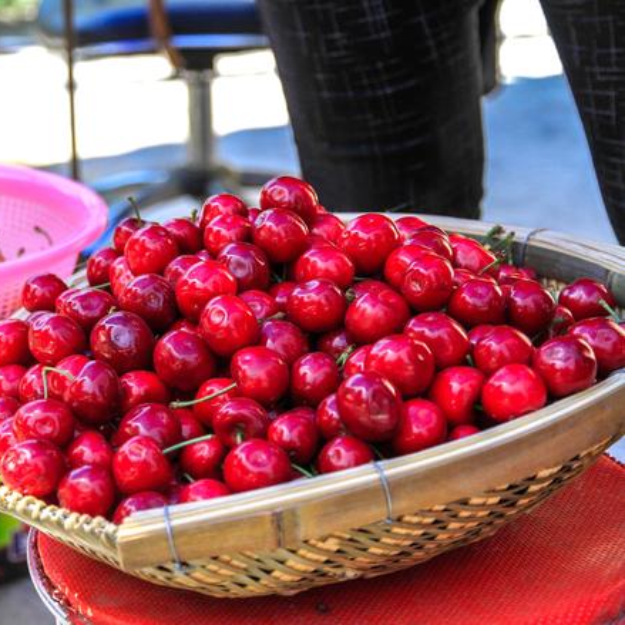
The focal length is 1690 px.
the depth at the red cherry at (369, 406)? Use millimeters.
Its depth is about 522 mm.

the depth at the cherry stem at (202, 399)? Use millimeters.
Its depth is about 551 mm.

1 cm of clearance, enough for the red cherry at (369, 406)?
no

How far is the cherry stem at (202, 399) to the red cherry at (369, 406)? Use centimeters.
About 5.8 cm apart.

